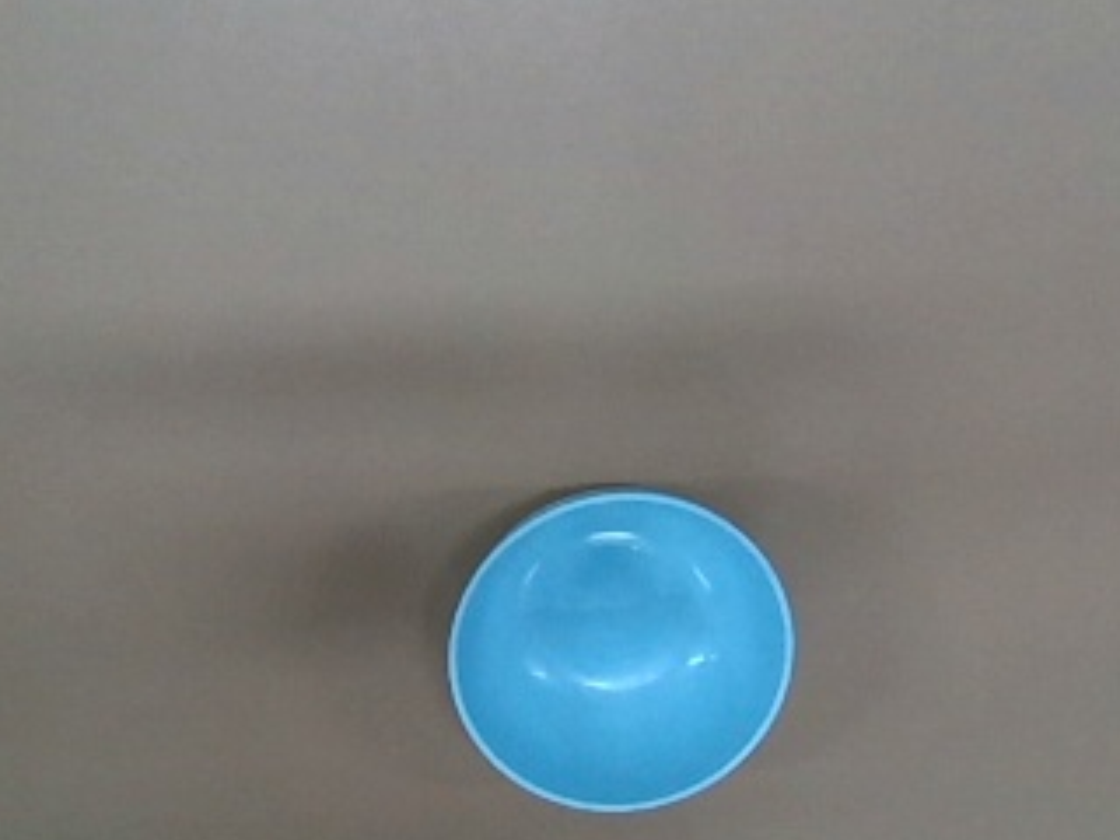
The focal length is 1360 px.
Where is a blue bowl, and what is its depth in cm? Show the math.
Position in the image: (628, 624)
Edge pixels: (449, 651), (792, 651)
Size in pixels = 792 - 449 = 343 px
True size ≈ 13.6 cm
Distance from the camera = focal length * true size / size in pixels = 1360 * 13.6 / 343 = 53.9 cm
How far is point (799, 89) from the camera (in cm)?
53.3
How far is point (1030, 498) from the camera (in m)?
0.58
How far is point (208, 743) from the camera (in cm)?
57.9
